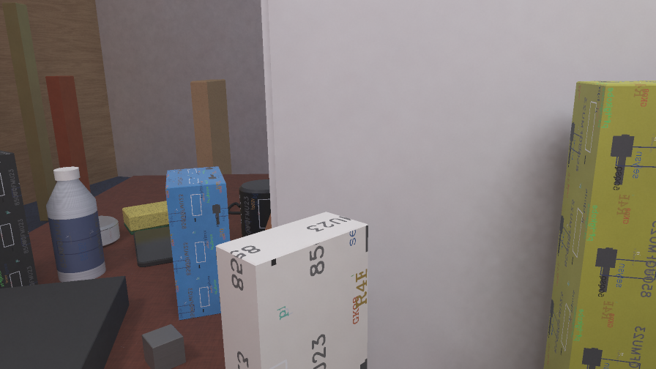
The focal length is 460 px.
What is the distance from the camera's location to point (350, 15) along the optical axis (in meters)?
0.343

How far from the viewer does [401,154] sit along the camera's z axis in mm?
357

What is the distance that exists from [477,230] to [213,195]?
0.944 ft

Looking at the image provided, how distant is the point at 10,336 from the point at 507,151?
1.540ft

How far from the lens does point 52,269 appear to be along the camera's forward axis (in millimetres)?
671

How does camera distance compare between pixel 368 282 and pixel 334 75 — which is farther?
pixel 368 282

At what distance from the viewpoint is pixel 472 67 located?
0.328 metres

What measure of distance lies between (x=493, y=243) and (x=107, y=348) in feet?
1.256

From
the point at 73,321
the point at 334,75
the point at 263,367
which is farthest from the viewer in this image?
the point at 73,321

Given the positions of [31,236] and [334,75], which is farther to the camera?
[31,236]

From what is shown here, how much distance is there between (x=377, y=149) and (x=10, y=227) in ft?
1.524

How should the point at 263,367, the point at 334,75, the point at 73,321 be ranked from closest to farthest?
the point at 263,367 < the point at 334,75 < the point at 73,321

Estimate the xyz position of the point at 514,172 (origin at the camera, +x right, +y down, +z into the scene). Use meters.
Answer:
(0.137, -0.009, 0.336)

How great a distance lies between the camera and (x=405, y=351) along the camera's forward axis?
397 mm

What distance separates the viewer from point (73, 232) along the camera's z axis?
0.611 metres

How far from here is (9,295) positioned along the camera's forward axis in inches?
20.03

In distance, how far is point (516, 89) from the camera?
1.059 ft

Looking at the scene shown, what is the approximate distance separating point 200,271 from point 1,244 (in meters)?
0.244

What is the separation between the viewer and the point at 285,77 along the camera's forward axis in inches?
14.55

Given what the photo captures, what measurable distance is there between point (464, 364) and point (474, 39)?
261mm

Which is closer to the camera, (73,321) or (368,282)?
(368,282)

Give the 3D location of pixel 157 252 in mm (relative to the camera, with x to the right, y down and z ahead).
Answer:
(-263, 105, 709)

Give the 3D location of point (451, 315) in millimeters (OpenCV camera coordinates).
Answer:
(102, 108, 377)
